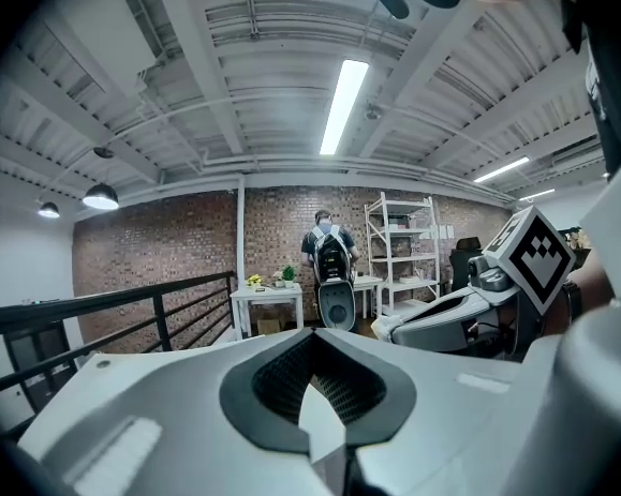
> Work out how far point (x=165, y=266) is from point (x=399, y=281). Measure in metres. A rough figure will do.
About 4.00m.
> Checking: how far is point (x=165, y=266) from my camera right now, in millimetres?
About 2278mm.
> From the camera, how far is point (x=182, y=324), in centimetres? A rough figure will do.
About 223cm.
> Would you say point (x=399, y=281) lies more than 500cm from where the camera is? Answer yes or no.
No.
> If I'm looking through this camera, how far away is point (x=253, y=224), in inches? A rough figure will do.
About 100in.
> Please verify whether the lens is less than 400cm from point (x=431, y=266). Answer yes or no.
Yes.
